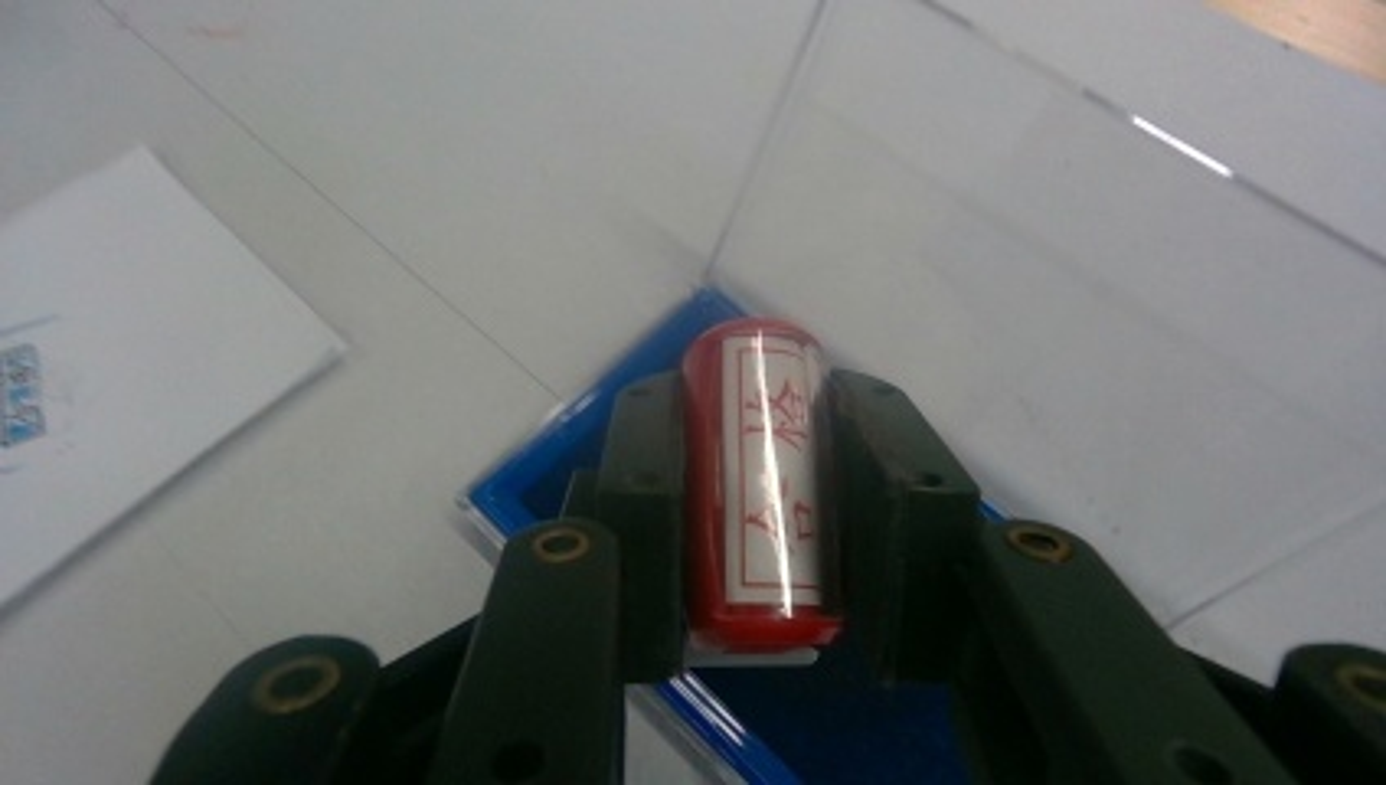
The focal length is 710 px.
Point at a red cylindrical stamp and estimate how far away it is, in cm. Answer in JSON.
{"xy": [763, 551], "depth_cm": 8.9}
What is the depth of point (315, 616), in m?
0.16
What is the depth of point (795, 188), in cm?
22.9
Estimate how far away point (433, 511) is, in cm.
17.5
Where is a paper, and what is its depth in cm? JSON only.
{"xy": [161, 338], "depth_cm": 19.1}
